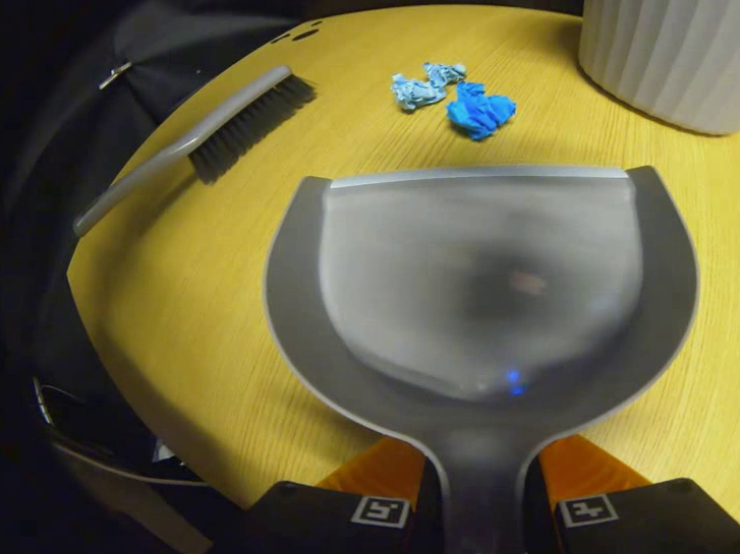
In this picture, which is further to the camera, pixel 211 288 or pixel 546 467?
pixel 211 288

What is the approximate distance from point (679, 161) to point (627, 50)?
4.34 inches

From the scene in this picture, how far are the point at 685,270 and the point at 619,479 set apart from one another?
0.107m

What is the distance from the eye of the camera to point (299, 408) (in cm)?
17.0

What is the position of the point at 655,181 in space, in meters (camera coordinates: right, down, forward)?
(0.145, -0.061, 0.115)

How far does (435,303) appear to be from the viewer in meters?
0.160

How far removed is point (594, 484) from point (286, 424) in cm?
15.9

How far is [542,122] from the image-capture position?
0.193 m

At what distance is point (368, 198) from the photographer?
0.190 m

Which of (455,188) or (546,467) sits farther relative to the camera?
(455,188)

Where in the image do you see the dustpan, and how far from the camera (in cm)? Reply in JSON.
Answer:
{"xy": [476, 279], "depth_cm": 15.6}

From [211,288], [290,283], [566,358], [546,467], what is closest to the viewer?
[546,467]

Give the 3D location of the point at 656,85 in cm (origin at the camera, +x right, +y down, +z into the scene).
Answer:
(19.5, -17.3, 13.1)

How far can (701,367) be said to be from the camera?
0.095m

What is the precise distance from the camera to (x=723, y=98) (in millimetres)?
88

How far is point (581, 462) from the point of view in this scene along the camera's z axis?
7.4 cm

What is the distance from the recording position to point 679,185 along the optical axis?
0.135 m

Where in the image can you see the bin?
[690,35]

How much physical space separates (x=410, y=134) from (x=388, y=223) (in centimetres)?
9.9
